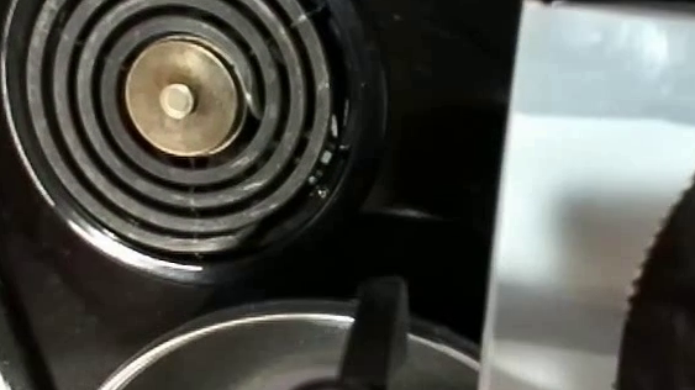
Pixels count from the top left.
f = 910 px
Does the spot at pixel <632, 35> lie beyond 10 inches of the camera? nope
What's the distance from my viewpoint to the spot at pixel <87, 62>? Tell me briefly. 17.7 inches or so.
How far into the scene is the spot at pixel <593, 200>, counting from the camera? Tell me briefly. Somewhere near 6.7 inches.
Please report the distance between the lens and the spot at pixel <257, 346>. Tell me briefly. Estimated at 16.5 inches.
camera to the spot at pixel <561, 242> distance pls
Tell me briefly. Depth: 6.9 inches.
Compute the depth of the spot at pixel <137, 16> in camera coordinates. Tell me briefly. The spot at pixel <137, 16> sits about 17.4 inches away.
How much is the distance from the spot at pixel <593, 200> to the spot at pixel <87, 62>? Tell me briefly. 13.0 inches or so.
